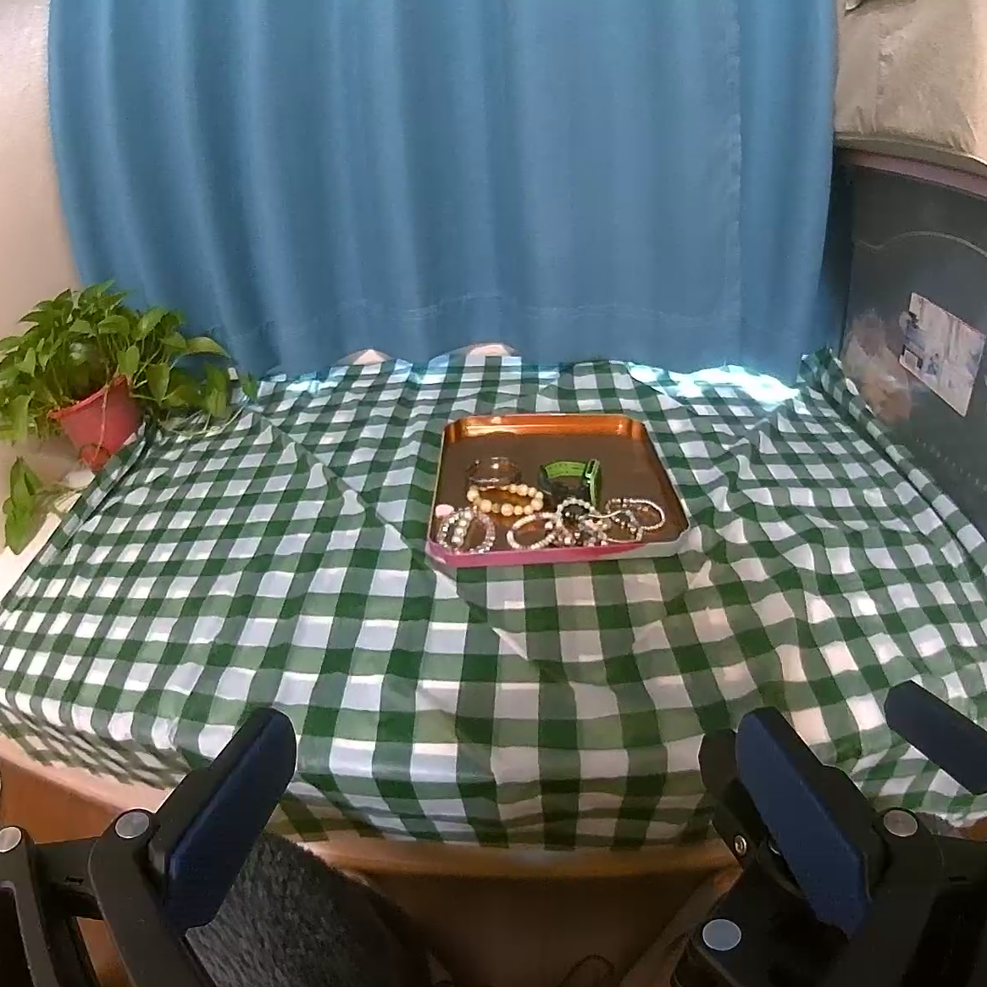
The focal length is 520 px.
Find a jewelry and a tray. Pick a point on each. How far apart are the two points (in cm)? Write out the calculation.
Jewelry: pixel (451, 537), depth ≈ 49.4 cm
Tray: pixel (532, 441), depth ≈ 63.0 cm
Gap in the image plane ≈ 14.8 cm
Depth gap = 63.0 − 49.4 = 13.6 cm
Distance = √(gap in the image plane² + depth gap²) = √(14.8² + 13.6²) = 20.1 cm
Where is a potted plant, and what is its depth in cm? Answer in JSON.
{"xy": [94, 365], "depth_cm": 53.4}
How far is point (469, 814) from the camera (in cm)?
36.2
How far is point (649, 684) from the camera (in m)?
0.375
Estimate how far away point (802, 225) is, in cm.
53.3
